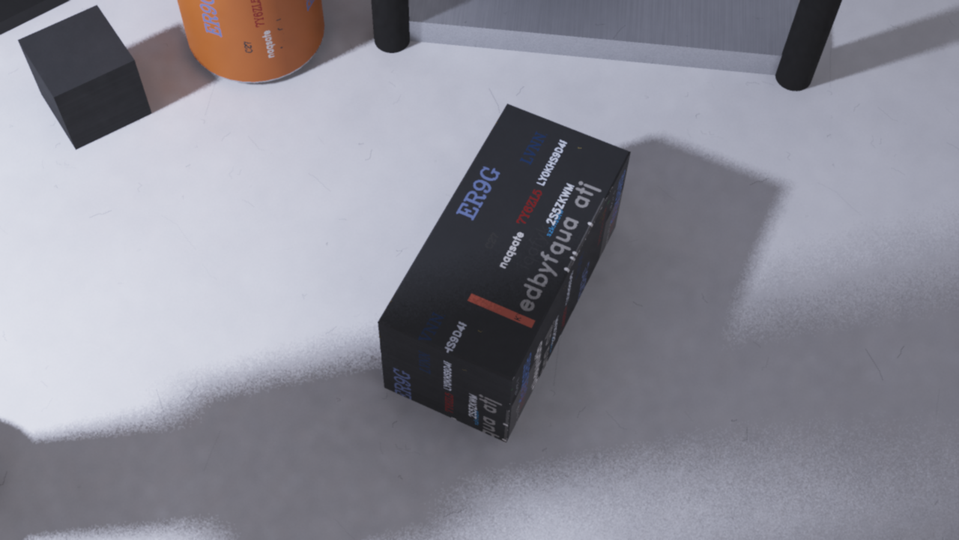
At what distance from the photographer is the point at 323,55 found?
0.696 m

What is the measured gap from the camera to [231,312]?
614mm

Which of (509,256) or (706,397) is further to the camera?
(706,397)

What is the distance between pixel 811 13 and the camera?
640 millimetres

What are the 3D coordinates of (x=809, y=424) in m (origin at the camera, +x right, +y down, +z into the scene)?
(0.151, 0.071, 0.590)

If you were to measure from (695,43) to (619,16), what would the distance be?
0.142ft

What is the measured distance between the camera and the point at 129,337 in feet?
1.988

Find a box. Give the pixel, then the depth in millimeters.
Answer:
[502,271], 552 millimeters

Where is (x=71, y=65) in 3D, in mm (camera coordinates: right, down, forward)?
(-201, -101, 634)

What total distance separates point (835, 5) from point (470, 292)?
0.798ft

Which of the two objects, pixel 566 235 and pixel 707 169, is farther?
pixel 707 169

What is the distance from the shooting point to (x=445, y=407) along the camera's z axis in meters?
0.581

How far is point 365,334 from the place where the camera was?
1.999 feet

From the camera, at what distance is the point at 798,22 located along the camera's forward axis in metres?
0.651

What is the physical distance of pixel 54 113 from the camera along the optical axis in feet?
2.184

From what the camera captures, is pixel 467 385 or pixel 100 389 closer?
pixel 467 385

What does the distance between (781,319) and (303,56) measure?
11.11 inches

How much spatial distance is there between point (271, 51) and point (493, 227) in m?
0.177
